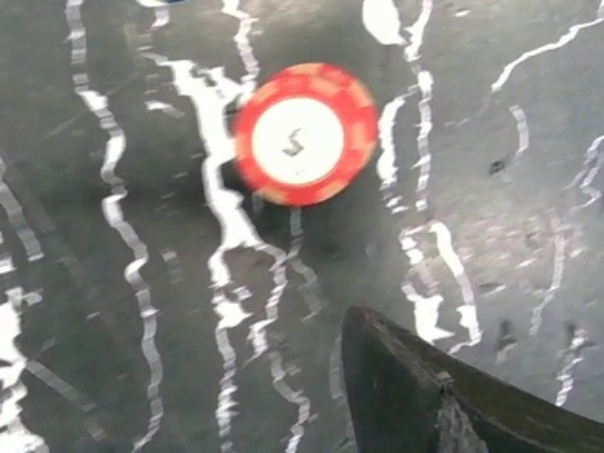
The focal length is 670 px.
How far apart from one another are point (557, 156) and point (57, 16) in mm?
158

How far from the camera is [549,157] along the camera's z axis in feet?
0.697

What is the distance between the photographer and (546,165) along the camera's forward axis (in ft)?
0.699

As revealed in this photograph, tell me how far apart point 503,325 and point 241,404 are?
3.63 inches

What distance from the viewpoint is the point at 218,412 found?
239 mm

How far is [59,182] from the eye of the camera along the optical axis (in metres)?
0.217

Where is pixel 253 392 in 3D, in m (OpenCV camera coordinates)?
(-0.018, 0.059, 0.236)

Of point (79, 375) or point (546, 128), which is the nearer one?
point (546, 128)

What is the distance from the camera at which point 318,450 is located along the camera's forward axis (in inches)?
9.53

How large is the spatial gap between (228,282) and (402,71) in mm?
87

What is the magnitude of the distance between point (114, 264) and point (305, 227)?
0.067 meters

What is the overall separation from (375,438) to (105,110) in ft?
0.454

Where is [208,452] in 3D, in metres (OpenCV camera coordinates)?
(-0.035, 0.084, 0.244)

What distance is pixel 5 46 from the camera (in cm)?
20.5

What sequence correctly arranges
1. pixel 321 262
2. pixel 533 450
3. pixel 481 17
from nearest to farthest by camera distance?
pixel 533 450 → pixel 481 17 → pixel 321 262

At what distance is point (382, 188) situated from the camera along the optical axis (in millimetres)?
216

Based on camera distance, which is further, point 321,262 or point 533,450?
point 321,262

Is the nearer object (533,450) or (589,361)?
(533,450)

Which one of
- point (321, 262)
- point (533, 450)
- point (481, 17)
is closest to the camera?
point (533, 450)

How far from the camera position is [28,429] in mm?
244

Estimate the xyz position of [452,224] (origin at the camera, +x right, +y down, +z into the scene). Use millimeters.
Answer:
(46, -1, 219)

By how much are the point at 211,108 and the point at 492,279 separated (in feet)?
0.342

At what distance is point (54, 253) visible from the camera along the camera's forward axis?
0.224m
